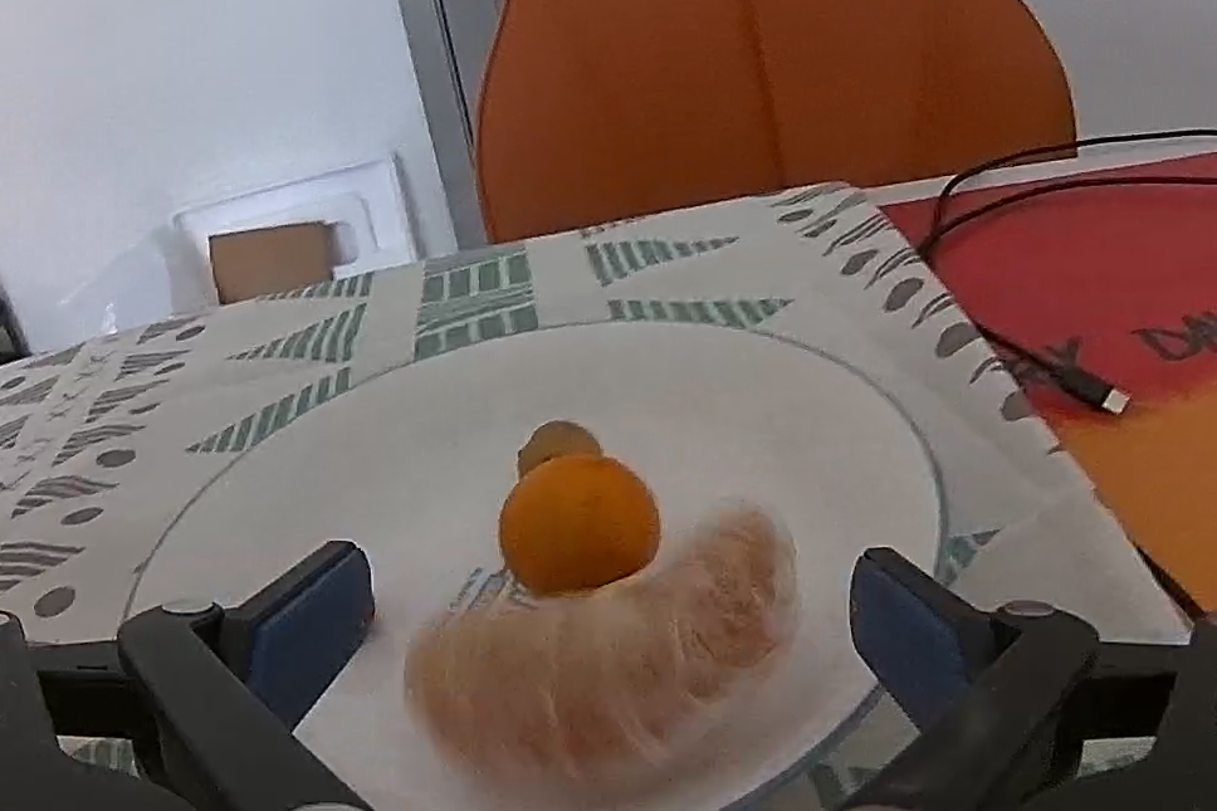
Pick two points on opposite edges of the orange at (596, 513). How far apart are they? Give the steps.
Actual size ≈ 4.0 cm
Edges: (503, 551), (649, 493)
Apparent size = √((649 − 503)² + (551 − 493)²) = 157 px
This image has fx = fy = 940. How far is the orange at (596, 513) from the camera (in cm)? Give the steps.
Depth = focal length × actual size / apparent size = 940 × 4.0 / 157 = 23.9 cm
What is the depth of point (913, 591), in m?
0.111
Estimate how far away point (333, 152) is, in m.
1.665
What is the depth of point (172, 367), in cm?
45.1
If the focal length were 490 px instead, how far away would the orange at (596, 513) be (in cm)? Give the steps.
Depth = focal length × actual size / apparent size = 490 × 4.0 / 157 = 12.5 cm
